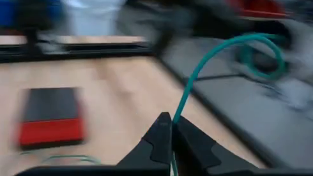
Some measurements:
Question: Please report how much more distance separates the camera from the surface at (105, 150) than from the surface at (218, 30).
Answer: Looks like 11.9 cm.

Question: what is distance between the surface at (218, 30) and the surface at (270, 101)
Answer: Best guess: 231.3 cm.

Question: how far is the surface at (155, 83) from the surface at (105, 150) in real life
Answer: My estimate is 27.0 cm.

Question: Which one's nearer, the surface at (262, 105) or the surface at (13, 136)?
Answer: The surface at (13, 136), I think.

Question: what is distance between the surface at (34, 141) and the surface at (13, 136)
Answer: Best guess: 5.1 cm.

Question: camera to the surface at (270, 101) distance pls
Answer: 223.2 cm.

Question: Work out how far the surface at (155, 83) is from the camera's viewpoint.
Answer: Around 58.4 cm.

